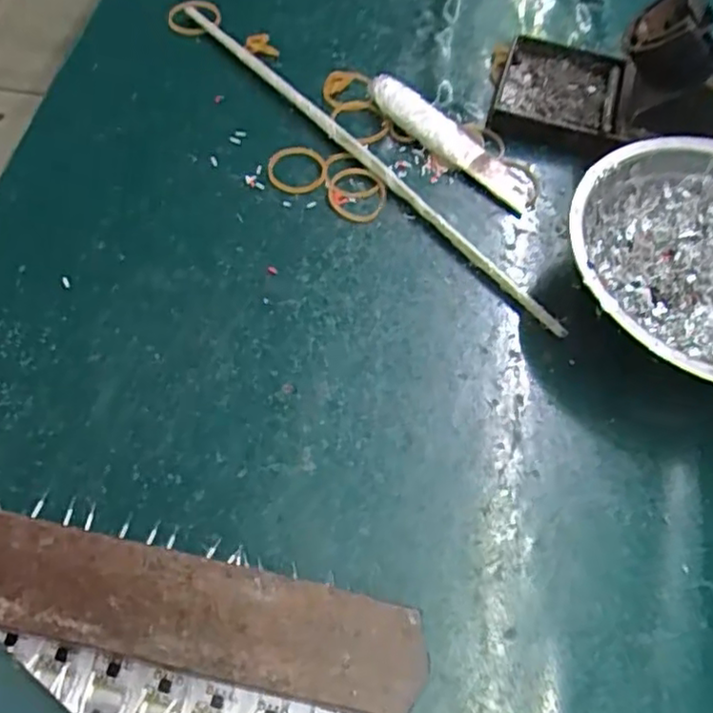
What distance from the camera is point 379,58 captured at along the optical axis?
0.379 metres

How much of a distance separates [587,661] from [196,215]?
9.74 inches

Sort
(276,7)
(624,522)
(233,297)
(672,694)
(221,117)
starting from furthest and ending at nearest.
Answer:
(276,7) → (221,117) → (233,297) → (624,522) → (672,694)

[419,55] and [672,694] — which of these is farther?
[419,55]

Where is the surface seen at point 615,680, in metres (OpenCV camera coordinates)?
(0.088, 0.110, 0.229)

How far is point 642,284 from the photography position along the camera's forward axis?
0.298 meters

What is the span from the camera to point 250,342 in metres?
0.286

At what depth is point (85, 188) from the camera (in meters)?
0.325

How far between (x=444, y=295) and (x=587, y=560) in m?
0.125

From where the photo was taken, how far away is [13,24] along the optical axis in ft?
4.108

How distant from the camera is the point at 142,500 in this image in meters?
0.251

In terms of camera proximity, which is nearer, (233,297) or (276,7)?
(233,297)

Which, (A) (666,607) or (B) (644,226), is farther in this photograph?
(B) (644,226)

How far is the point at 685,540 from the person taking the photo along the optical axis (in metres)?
0.254

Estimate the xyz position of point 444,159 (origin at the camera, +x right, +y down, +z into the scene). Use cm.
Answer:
(4.4, -9.8, 33.6)

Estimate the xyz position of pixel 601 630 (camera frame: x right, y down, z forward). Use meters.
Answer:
(0.086, 0.096, 0.237)

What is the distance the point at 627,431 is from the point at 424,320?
9.5 cm

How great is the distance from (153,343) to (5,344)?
61 mm

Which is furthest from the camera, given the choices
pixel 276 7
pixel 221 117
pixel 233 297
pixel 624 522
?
pixel 276 7

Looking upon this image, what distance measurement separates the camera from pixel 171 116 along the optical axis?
35.4 centimetres

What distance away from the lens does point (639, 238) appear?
1.022ft

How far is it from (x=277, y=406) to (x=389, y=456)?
4.9 centimetres

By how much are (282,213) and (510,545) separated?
0.181m
